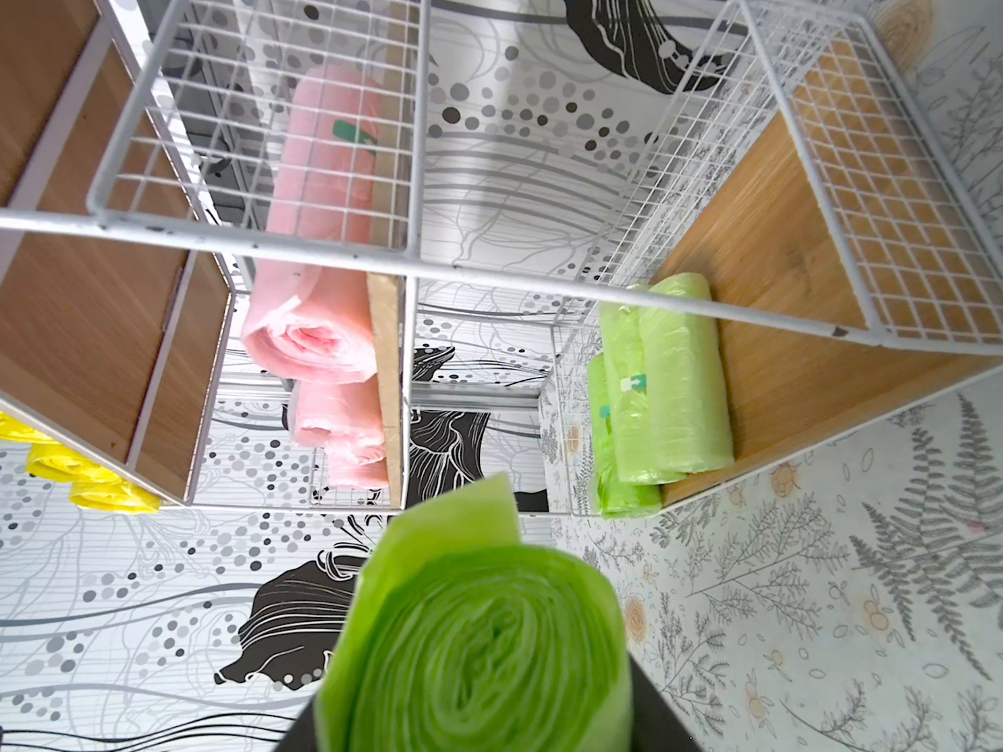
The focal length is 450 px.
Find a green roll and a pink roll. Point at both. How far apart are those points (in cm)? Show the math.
Green roll: at (474, 706), depth ≈ 6.7 cm
Pink roll: at (308, 327), depth ≈ 17.7 cm
Difference across the image ≈ 9.7 cm
Depth difference = 17.7 − 6.7 = 11.0 cm
Distance = √(difference across the image² + depth difference²) = √(9.7² + 11.0²) = 14.7 cm
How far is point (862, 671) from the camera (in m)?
0.241
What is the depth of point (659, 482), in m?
0.371
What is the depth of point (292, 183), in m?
0.186
